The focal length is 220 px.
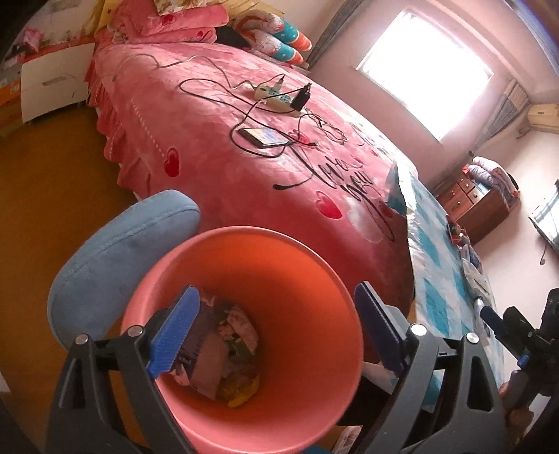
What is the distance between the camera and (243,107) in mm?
474

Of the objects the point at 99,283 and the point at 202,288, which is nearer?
the point at 99,283

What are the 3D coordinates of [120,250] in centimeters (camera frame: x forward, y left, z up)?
(16.7, 15.1, -2.2)

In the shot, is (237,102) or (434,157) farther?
(434,157)

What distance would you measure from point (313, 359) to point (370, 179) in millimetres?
504

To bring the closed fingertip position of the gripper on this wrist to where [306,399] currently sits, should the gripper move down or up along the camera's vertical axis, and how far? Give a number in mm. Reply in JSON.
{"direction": "down", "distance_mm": 155}

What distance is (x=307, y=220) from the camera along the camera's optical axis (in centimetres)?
30.9

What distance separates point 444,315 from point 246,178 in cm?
33.5

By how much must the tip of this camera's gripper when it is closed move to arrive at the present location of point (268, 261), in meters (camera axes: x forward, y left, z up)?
(0.111, 0.009, -0.002)

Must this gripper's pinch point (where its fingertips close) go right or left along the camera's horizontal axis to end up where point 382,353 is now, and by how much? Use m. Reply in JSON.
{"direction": "right", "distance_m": 0.047}

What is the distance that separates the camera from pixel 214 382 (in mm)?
261

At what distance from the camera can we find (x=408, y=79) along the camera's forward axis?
6.012 feet

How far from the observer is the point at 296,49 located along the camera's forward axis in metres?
1.54

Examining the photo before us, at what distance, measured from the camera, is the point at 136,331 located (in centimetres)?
6.6

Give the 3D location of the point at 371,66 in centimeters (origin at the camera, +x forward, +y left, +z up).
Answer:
(201.9, -126.6, 215.3)

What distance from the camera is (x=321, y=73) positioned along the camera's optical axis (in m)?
2.31

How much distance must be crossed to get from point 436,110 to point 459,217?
5.084 feet

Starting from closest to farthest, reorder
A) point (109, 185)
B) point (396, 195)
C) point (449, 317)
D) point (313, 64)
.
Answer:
point (449, 317)
point (396, 195)
point (109, 185)
point (313, 64)

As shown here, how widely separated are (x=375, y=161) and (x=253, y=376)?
0.76 metres

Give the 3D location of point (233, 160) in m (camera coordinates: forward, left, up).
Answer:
(0.336, 0.070, 0.111)

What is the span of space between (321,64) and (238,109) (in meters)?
2.77

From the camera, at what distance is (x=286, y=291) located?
0.27 meters

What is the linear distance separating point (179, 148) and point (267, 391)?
43.8cm

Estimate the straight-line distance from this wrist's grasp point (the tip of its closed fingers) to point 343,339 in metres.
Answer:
0.14

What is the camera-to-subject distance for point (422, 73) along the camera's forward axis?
65.63 inches

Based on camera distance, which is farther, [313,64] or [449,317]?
[313,64]

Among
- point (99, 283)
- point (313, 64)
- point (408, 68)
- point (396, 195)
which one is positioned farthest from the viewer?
point (313, 64)
